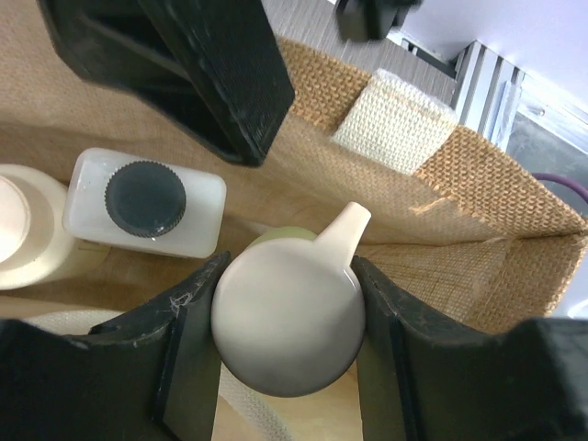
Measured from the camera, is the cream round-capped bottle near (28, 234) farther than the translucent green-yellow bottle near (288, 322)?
yep

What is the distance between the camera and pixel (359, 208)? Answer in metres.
0.12m

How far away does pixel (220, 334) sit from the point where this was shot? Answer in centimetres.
11cm

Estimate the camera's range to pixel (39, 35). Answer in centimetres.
14cm

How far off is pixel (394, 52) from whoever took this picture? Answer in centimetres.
44cm

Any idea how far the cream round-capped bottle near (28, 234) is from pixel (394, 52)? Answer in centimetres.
42cm

